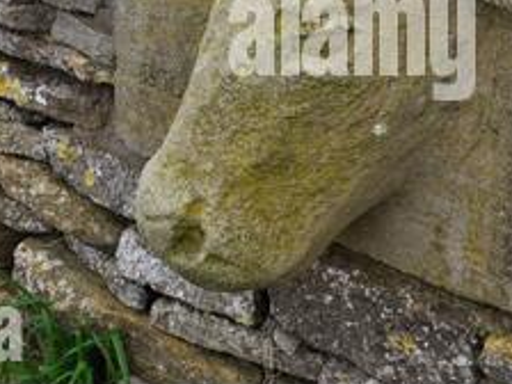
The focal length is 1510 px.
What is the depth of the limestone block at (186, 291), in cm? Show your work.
Opposite edges: (116, 245), (259, 319)
Physical size ≈ 33.6 cm
Size in the image = √((259 − 116)² + (319 − 245)²) = 161 px
Depth = focal length × physical size ÷ size in the image = 1510 × 33.6 ÷ 161 = 315.1 cm
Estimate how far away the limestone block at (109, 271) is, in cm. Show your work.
Opposite edges: (68, 237), (145, 310)
Physical size ≈ 23.1 cm
Size in the image = √((145 − 68)² + (310 − 237)²) = 106 px
Depth = focal length × physical size ÷ size in the image = 1510 × 23.1 ÷ 106 = 329.1 cm
